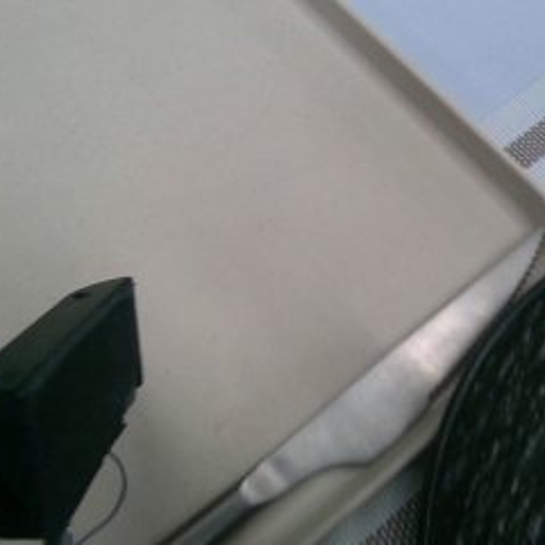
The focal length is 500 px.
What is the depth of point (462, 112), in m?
0.178
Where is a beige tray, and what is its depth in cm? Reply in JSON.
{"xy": [196, 146], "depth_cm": 18.6}
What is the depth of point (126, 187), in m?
0.181
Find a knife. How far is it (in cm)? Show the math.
Position in the image: (378, 407)
Endpoints: (353, 385), (397, 437)
Apparent size = √((397 - 353)² + (437 - 385)²) = 68 px
Real size ≈ 2.0 cm
Depth = focal length × real size / apparent size = 500 × 2.0 / 68 = 14.7 cm
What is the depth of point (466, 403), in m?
0.133
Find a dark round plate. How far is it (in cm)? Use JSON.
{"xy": [527, 484], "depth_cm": 13.4}
